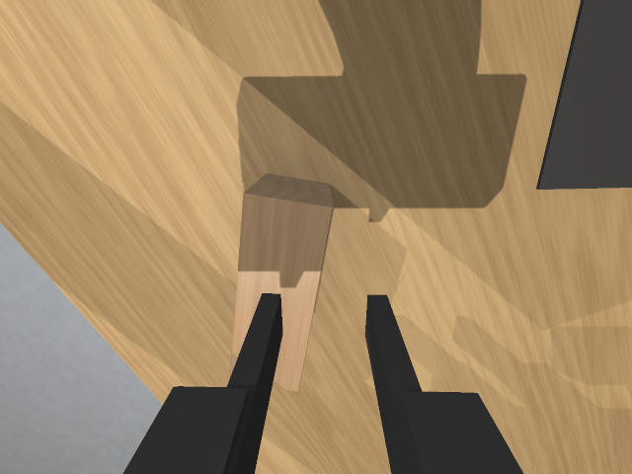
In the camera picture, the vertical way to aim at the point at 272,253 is up.
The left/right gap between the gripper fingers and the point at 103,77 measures 120 millimeters left.
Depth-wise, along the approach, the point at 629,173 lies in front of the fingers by 79 millimeters.
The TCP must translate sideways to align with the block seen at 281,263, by 19 millimeters left.
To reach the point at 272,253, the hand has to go left.
